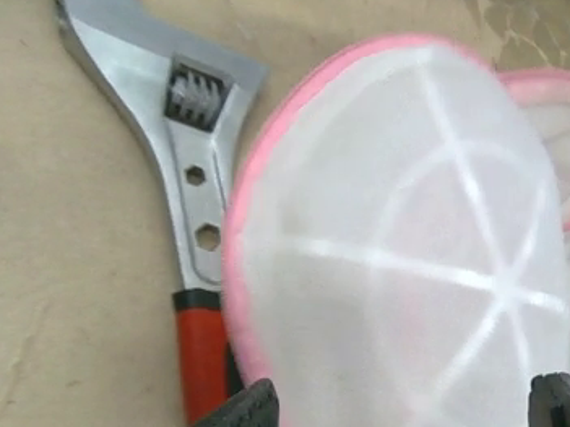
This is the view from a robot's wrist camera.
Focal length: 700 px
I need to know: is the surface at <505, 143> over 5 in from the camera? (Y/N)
Y.

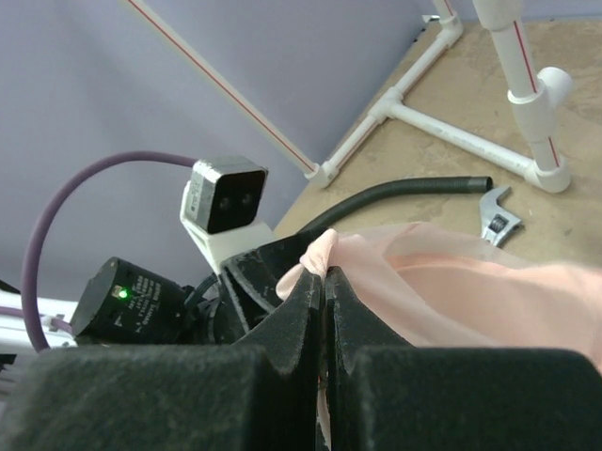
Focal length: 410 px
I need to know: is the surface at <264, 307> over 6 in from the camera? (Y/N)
Y.

